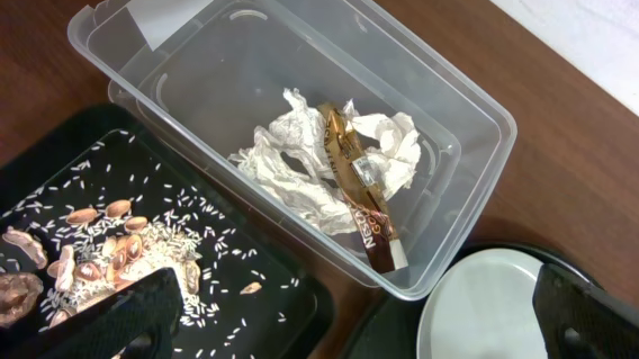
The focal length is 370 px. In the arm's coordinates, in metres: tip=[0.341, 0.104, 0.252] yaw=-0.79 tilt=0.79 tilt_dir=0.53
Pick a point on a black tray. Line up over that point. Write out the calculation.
Black tray: at (286, 313)
Where the gripper would land: (290, 275)
Error right in the picture ≈ -0.002 m
Error up in the picture ≈ -0.033 m
Picture right, in the arm's axes = (cos(yaw), sin(yaw)) = (cos(-0.79), sin(-0.79)) = (0.704, -0.710)
Picture up, in the arm's axes = (-sin(yaw), cos(yaw)) = (0.710, 0.704)
Move = error right × picture right + error up × picture up = -0.002 × (0.704, -0.710) + (-0.033) × (0.710, 0.704) = (-0.025, -0.022) m
New position = tip + move = (0.341, 0.104) + (-0.025, -0.022) = (0.316, 0.082) m
Distance to move = √((-0.025)² + (-0.022)²) = 0.033 m
Lined up before moving (within 0.02 m)? 0.033 ≥ 0.02, so no
